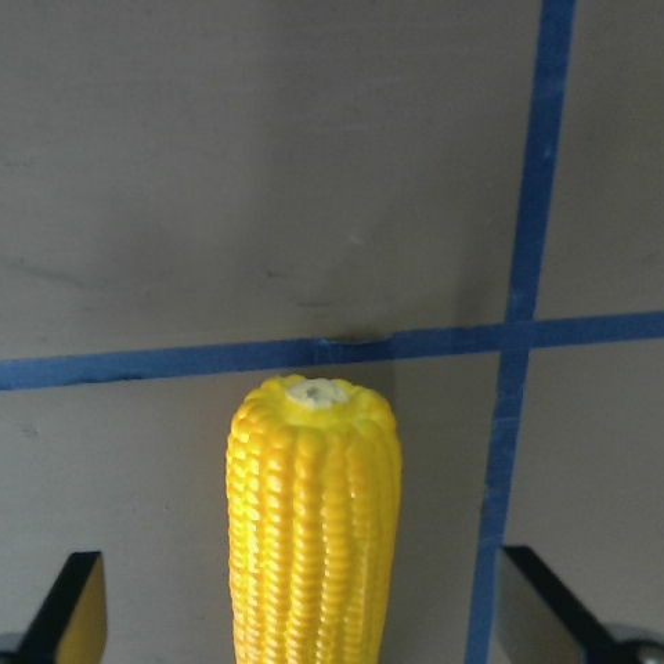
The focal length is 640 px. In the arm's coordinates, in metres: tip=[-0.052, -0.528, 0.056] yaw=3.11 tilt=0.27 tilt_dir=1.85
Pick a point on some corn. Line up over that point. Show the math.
Corn: pixel (313, 526)
Going straight down, the gripper lands at: (286, 532)
Offset right in the image ≈ 0.007 m
Offset up in the image ≈ 0.002 m
Image right, in the arm's axes = (cos(yaw), sin(yaw)) = (cos(3.11), sin(3.11)) = (-1.000, 0.032)
Image up, in the arm's axes = (-sin(yaw), cos(yaw)) = (-0.032, -1.000)
Move = offset right · image right + offset up · image up = 0.007 · (-1.000, 0.032) + 0.002 · (-0.032, -1.000) = (-0.007, -0.002) m
Goal = tip + move = (-0.052, -0.528) + (-0.007, -0.002) = (-0.059, -0.530) m
Distance to move = √((-0.007)² + (-0.002)²) = 0.007 m
Lined up to begin with (within 0.02 m)? 0.007 < 0.02, so yes
